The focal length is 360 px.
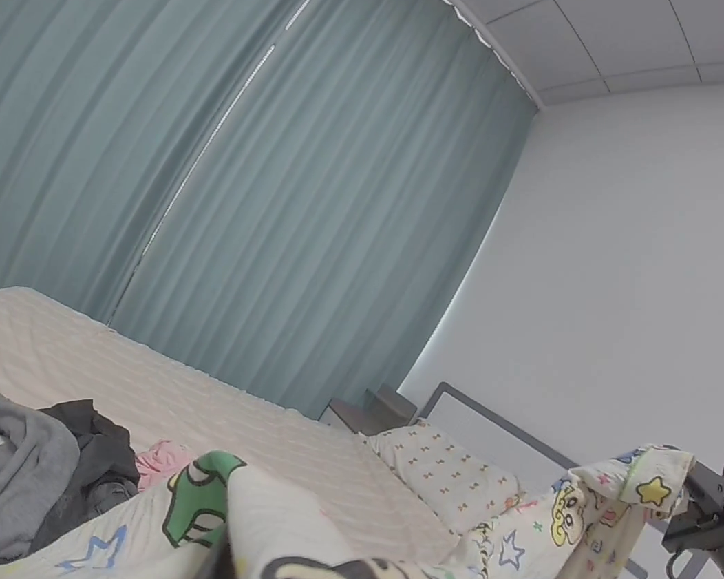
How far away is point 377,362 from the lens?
6.845ft

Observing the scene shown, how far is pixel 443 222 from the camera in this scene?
2.13 metres

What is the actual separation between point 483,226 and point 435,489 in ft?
5.28

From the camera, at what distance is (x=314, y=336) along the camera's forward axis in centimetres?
182.9

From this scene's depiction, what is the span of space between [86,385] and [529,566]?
90.5 cm

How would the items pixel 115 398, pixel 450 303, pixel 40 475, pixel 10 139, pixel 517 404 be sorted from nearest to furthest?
pixel 40 475 → pixel 115 398 → pixel 10 139 → pixel 517 404 → pixel 450 303

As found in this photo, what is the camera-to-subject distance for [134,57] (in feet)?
3.79

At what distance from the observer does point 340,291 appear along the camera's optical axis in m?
1.86

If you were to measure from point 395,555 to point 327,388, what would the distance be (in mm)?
1180

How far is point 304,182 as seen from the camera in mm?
1651

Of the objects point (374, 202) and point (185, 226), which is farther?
point (374, 202)

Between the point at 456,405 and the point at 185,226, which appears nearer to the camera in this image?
the point at 185,226

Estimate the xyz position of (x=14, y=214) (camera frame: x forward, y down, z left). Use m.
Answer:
(1.009, -0.343, 1.394)

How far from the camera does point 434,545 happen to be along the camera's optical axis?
3.231 ft

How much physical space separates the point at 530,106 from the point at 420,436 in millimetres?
2336

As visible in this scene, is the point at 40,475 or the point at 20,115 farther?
the point at 20,115

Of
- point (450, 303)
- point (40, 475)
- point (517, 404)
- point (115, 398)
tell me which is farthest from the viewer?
point (450, 303)

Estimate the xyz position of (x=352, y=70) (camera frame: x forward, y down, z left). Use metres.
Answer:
(1.675, -1.107, 0.004)

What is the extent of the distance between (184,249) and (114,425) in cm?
98.6

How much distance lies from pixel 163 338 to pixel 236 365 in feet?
1.25

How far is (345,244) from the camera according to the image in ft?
5.96

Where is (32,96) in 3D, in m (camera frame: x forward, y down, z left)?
(0.963, -0.849, 1.294)

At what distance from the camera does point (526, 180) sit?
2.27 m
